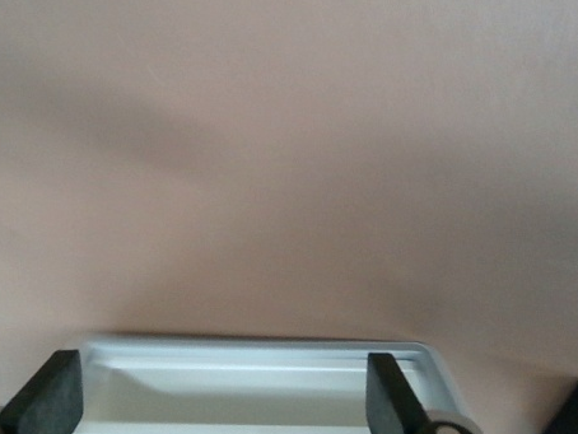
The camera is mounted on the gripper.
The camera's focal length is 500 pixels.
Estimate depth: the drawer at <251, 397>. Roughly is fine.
I'd estimate 410 mm.
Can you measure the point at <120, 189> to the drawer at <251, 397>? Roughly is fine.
roughly 200 mm
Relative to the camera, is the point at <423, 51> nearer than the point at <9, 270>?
yep
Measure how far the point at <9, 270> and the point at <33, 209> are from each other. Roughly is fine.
I'd say 62 mm.
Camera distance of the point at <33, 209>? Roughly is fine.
The camera is 358 mm from the point at <33, 209>.
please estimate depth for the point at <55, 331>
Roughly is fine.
It's about 407 mm away.
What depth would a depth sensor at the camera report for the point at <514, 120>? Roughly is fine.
I'd estimate 341 mm.
